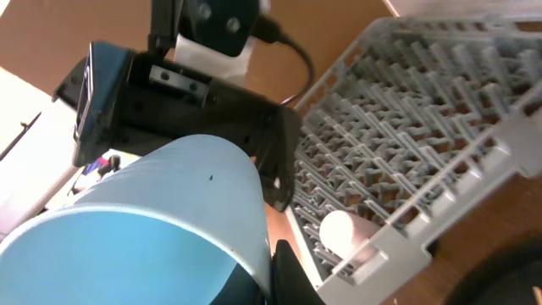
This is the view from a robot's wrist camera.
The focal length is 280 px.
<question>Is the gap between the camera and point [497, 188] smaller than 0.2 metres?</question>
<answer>no</answer>
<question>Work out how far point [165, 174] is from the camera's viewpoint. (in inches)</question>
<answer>~3.0 inches</answer>
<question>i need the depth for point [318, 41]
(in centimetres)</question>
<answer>~79.5 centimetres</answer>
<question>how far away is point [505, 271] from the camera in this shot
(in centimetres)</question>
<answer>~30.0 centimetres</answer>
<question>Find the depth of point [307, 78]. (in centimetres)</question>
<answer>~83.2 centimetres</answer>
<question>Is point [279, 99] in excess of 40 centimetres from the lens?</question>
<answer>yes</answer>
